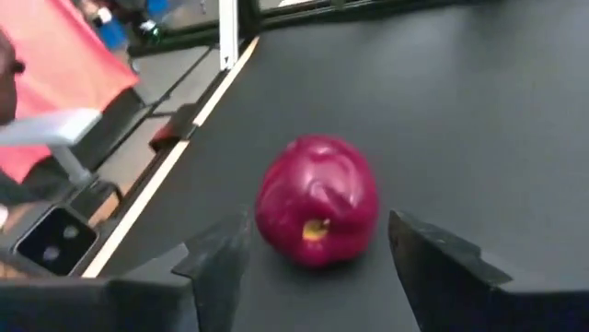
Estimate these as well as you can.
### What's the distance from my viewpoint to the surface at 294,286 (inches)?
About 7.2 in from the camera.

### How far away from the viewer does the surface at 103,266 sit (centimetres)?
About 23.0 cm from the camera.

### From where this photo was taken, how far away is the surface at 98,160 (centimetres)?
Close to 213.4 cm.

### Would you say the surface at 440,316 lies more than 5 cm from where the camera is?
yes

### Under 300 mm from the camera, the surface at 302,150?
yes

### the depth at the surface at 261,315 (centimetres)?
Roughly 17.5 cm from the viewpoint.

